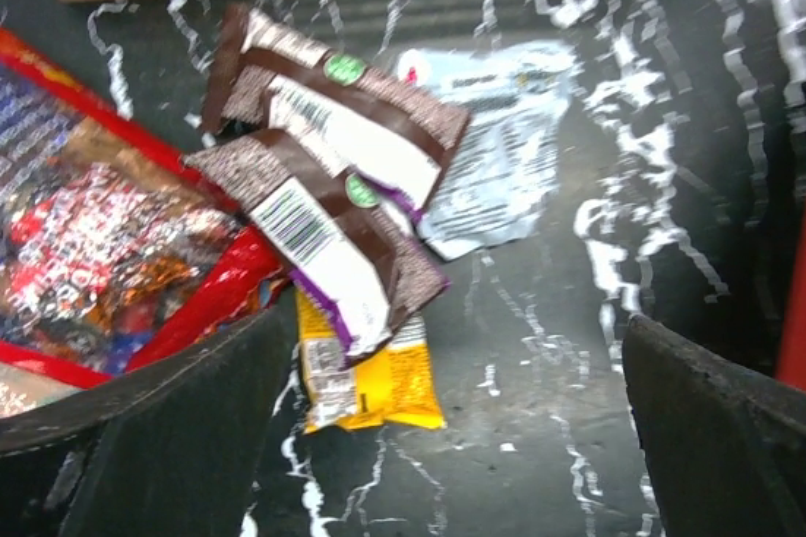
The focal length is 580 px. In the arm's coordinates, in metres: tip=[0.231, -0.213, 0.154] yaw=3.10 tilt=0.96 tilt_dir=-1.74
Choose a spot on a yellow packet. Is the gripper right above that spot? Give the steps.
Yellow packet: at (388, 388)
Where the gripper would land: (412, 316)
Offset right in the picture ≈ -0.010 m
Offset up in the picture ≈ -0.032 m
Picture right, in the arm's axes = (cos(yaw), sin(yaw)) = (cos(3.10), sin(3.10)) = (-0.999, 0.042)
Picture up, in the arm's axes = (-sin(yaw), cos(yaw)) = (-0.042, -0.999)
Move = offset right × picture right + offset up × picture up = -0.010 × (-0.999, 0.042) + (-0.032) × (-0.042, -0.999) = (0.011, 0.032) m
Target = tip + move = (0.231, -0.213) + (0.011, 0.032) = (0.242, -0.181) m
Length of the move = √(0.011² + 0.032²) = 0.034 m
Lined up (within 0.02 m)? 0.034 ≥ 0.02, so no
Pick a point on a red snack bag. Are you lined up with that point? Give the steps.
Red snack bag: at (125, 268)
Where the gripper would land: (412, 316)
Offset right in the picture ≈ -0.112 m
Offset up in the picture ≈ 0.018 m
Picture right, in the arm's axes = (cos(yaw), sin(yaw)) = (cos(3.10), sin(3.10)) = (-0.999, 0.042)
Picture up, in the arm's axes = (-sin(yaw), cos(yaw)) = (-0.042, -0.999)
Move = offset right × picture right + offset up × picture up = -0.112 × (-0.999, 0.042) + 0.018 × (-0.042, -0.999) = (0.111, -0.023) m
Target = tip + move = (0.231, -0.213) + (0.111, -0.023) = (0.342, -0.236) m
Length of the move = √(0.111² + (-0.023)²) = 0.113 m
Lined up (within 0.02 m)? 0.113 ≥ 0.02, so no
